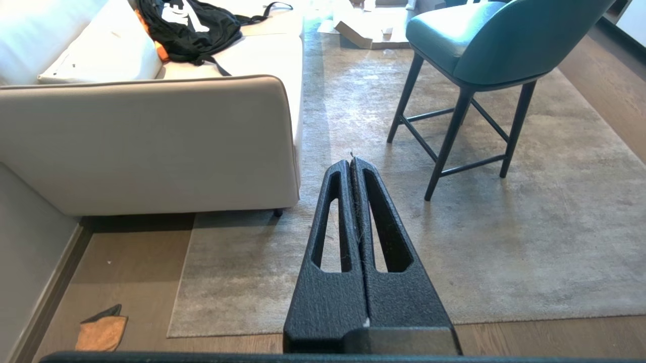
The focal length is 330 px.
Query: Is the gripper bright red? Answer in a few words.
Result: No, it's black.
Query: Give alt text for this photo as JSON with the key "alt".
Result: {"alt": "A black gripper above a room with a pale sofa, a teal chair and a grey rug"}
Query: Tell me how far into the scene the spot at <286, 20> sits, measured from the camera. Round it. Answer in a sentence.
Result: Seen from the camera, the spot at <286, 20> lies at a depth of 1.5 m.
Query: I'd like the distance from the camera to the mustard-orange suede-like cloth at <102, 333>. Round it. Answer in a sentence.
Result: The photo places the mustard-orange suede-like cloth at <102, 333> at a depth of 1.1 m.
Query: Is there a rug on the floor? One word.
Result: Yes
